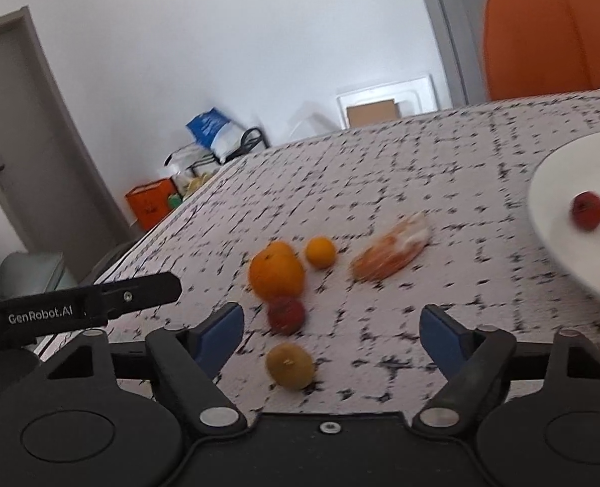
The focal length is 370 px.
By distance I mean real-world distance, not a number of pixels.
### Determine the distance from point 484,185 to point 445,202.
Approximately 39 mm.

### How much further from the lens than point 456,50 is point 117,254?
Approximately 1212 mm.

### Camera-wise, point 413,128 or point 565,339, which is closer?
Point 565,339.

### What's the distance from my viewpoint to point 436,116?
Approximately 456 mm.

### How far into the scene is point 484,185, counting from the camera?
Approximately 282 mm.

